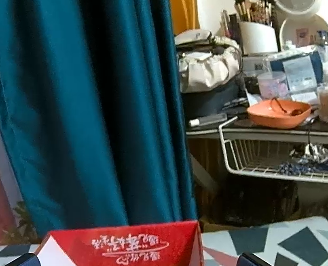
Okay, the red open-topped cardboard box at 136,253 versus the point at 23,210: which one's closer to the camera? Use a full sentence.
Of the red open-topped cardboard box at 136,253 and the point at 23,210, the one in front from the camera's view is the red open-topped cardboard box at 136,253.
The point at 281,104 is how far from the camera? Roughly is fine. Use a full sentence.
The point at 281,104 lies at roughly 73cm from the camera.
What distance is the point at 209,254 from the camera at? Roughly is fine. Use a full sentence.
From where the picture was taken, the point at 209,254 is about 63cm away.
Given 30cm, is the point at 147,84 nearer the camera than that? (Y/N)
N.
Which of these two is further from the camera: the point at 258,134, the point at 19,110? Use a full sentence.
Ranking the point at 258,134 and the point at 19,110 by depth, the farther comes out as the point at 258,134.
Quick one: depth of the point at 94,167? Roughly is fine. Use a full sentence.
In this image, the depth of the point at 94,167 is roughly 66cm.
